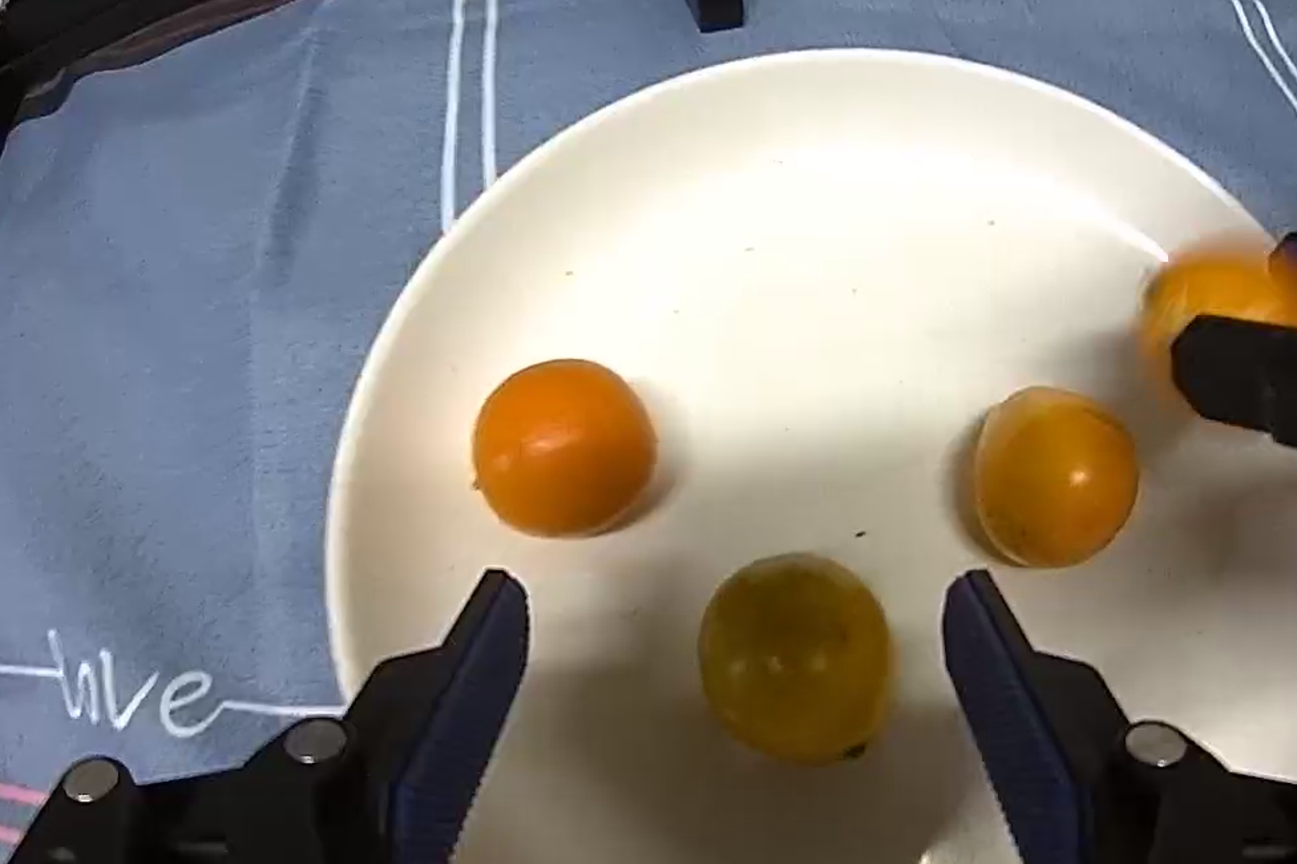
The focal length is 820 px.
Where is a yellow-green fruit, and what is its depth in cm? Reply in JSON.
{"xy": [794, 653], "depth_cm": 13.9}
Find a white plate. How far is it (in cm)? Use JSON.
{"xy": [798, 168], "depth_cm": 21.9}
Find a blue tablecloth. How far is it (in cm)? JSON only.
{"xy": [202, 194], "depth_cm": 23.1}
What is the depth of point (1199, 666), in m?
0.167
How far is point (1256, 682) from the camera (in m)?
0.161
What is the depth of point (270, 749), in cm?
6.9
